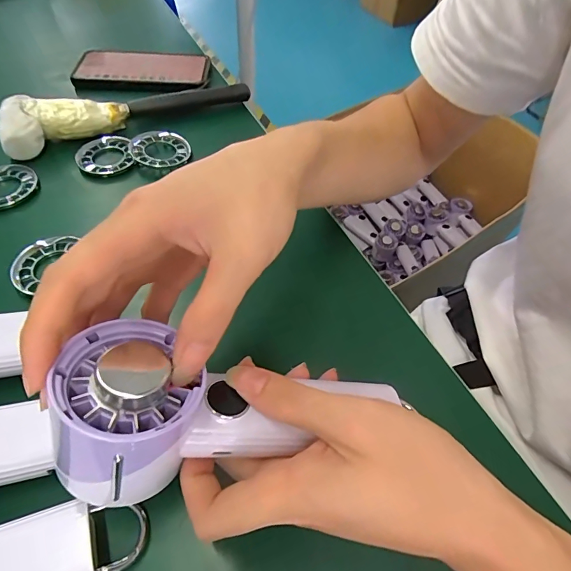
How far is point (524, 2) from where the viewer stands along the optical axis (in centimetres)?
22.8

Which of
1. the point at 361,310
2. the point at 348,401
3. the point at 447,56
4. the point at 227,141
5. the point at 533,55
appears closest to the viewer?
the point at 348,401

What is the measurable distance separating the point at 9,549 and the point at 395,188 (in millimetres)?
361

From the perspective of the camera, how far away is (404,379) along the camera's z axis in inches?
12.02

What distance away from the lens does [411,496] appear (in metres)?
0.157

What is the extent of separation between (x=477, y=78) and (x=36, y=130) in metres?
0.380

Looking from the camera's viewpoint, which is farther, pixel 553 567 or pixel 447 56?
pixel 447 56

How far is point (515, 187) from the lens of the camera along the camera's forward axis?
3.857ft

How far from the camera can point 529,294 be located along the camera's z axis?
28.7cm

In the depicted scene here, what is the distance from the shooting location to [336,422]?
0.168 meters

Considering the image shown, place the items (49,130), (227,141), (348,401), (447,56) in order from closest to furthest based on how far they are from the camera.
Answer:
(348,401) → (447,56) → (49,130) → (227,141)

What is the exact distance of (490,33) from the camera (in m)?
0.250

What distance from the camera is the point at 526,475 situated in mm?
243

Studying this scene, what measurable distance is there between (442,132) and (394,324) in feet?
0.641

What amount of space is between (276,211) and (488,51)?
0.189 meters

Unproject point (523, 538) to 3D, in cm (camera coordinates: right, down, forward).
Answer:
(9.4, 10.0, 15.5)

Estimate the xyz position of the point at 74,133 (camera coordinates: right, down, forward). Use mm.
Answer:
(-211, -152, 394)

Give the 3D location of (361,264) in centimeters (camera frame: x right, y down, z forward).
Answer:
(6.5, -1.8, 33.9)

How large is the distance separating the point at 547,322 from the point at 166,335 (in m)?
0.261

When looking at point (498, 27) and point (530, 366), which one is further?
point (530, 366)

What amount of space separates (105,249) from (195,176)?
0.051m

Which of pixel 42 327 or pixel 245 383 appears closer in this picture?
pixel 42 327

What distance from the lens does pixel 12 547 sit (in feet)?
0.584
